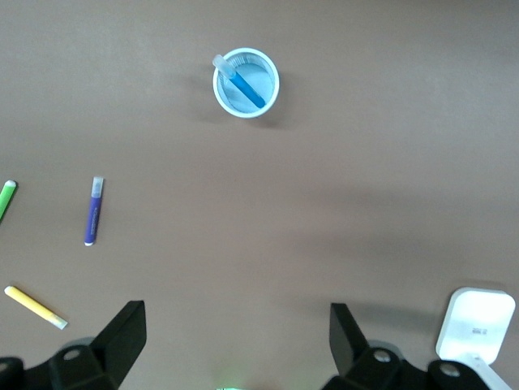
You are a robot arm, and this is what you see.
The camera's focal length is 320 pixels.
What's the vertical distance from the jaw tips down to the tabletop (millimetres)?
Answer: The tips are 401 mm up.
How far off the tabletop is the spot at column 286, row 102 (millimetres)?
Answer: It's 0 mm up.
